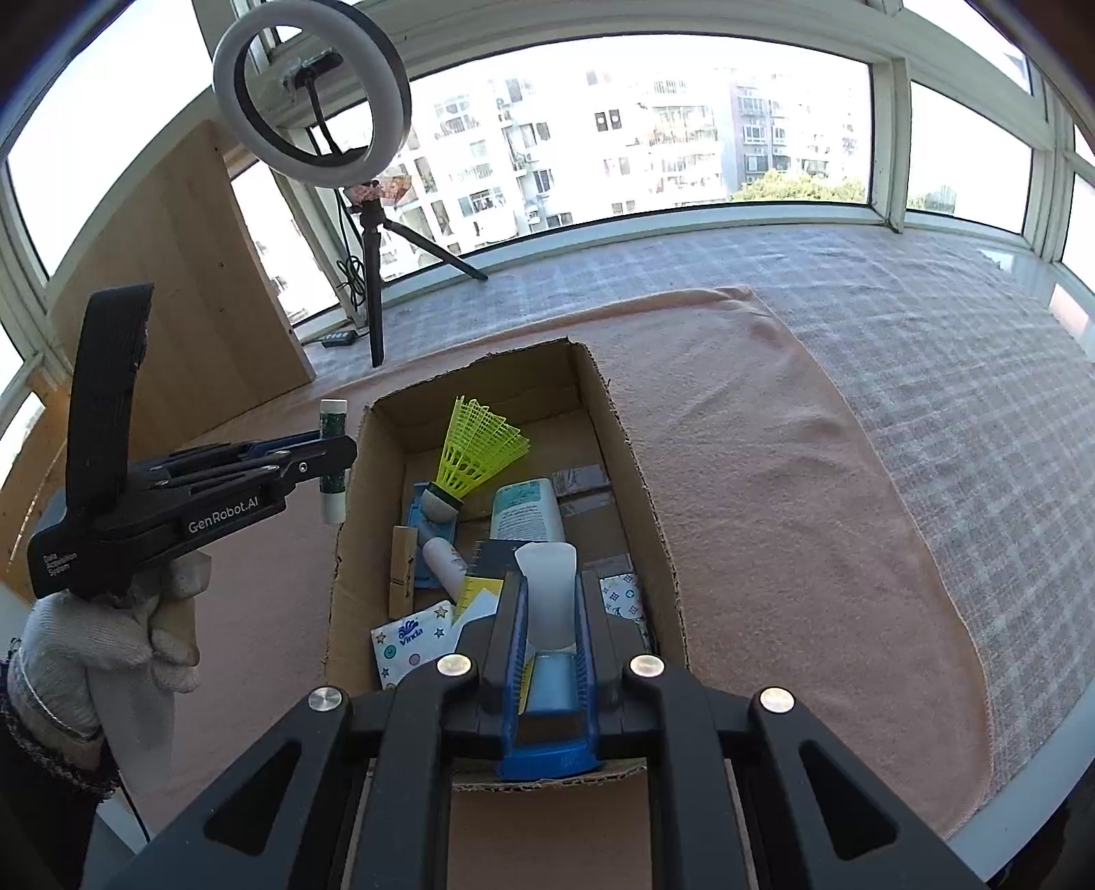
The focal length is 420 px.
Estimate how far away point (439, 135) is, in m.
0.416
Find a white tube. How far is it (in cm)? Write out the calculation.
Pixel: (527, 511)
Endpoints: (492, 510), (559, 510)
Apparent size = 559 − 492 = 67 px
Real size ≈ 4.2 cm
Depth = focal length × real size ÷ apparent size = 420 × 4.2 ÷ 67 = 26.3 cm
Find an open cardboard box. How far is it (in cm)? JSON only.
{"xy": [619, 440], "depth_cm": 23.2}
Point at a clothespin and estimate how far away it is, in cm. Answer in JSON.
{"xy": [403, 571], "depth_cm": 24.4}
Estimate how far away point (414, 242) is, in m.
0.442
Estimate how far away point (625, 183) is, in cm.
48.9
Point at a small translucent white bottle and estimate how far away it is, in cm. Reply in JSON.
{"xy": [545, 589], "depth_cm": 12.5}
